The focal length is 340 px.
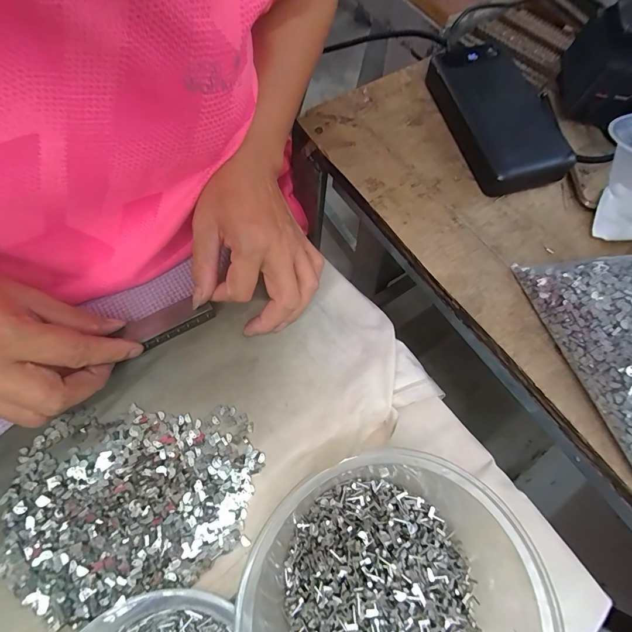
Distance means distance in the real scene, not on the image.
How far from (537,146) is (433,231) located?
11.9 cm

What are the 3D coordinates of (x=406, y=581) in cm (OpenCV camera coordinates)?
(4.9, 14.3, 18.3)

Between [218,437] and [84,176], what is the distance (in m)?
0.19

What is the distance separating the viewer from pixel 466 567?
19.9 centimetres

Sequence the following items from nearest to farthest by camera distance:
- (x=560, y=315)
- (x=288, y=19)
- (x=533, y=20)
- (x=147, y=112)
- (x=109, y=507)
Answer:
(x=147, y=112) < (x=109, y=507) < (x=560, y=315) < (x=288, y=19) < (x=533, y=20)

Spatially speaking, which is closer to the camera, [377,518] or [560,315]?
[377,518]

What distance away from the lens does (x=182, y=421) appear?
239 mm

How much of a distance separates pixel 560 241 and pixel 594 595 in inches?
10.08

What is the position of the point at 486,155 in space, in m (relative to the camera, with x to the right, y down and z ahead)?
(0.144, -0.135, 0.286)

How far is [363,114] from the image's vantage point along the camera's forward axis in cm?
32.6

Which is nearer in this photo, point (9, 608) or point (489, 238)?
point (9, 608)

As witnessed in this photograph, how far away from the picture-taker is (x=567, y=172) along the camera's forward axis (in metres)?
0.30

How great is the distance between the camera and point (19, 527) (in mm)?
205

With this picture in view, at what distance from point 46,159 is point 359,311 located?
226mm

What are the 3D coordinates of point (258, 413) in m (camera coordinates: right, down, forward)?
(-0.042, 0.070, 0.245)

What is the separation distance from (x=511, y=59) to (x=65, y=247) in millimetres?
445

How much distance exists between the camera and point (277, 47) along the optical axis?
0.27 metres

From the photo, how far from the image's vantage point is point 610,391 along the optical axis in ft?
0.70

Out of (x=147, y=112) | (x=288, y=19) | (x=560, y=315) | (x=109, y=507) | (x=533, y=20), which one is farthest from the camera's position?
(x=533, y=20)

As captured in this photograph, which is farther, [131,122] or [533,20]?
[533,20]

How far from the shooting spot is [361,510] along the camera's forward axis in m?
0.21

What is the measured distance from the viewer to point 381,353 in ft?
0.85

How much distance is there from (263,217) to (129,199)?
0.09 metres
